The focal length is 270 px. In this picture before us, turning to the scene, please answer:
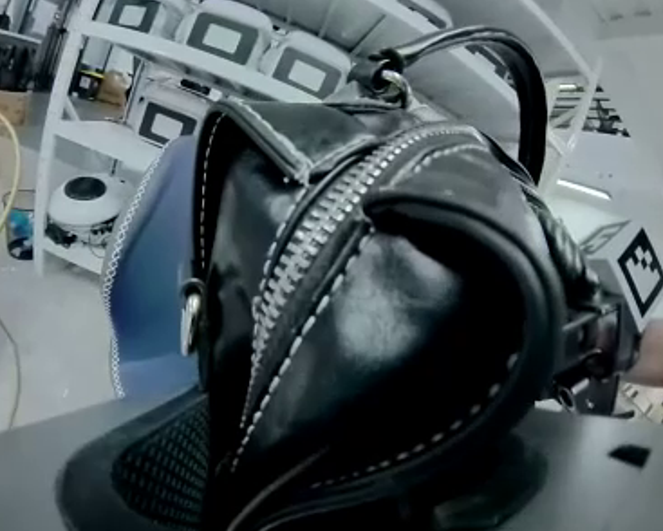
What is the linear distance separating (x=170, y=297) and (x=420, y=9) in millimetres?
1309

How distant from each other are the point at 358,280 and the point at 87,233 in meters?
1.22

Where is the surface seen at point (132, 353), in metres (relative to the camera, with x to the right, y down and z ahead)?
(-0.333, 0.155, 0.382)

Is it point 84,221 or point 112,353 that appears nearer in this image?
point 112,353

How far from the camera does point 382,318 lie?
72 mm

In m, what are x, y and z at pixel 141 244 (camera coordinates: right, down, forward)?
(-0.246, -0.026, 0.304)

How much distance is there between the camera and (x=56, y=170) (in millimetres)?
958

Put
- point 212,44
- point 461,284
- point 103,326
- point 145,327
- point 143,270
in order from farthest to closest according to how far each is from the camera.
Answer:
point 103,326
point 212,44
point 145,327
point 143,270
point 461,284

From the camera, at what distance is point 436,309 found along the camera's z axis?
71mm

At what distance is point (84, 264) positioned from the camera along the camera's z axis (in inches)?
32.89

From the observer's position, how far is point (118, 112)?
3251 millimetres

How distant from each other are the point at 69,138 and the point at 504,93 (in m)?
1.61

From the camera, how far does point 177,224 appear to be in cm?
35.7

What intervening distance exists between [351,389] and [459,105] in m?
1.65

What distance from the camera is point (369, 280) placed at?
0.244ft

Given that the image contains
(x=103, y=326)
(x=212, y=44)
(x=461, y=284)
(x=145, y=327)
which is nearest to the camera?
(x=461, y=284)

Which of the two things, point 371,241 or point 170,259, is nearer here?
point 371,241

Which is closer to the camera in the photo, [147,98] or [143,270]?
[143,270]

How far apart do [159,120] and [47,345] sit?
93.4 centimetres

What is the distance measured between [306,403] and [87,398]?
3.300ft

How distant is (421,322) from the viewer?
0.233 ft

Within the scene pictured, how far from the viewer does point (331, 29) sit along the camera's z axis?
3.297ft

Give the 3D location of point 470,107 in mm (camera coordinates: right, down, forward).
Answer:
(734, -798, 1223)
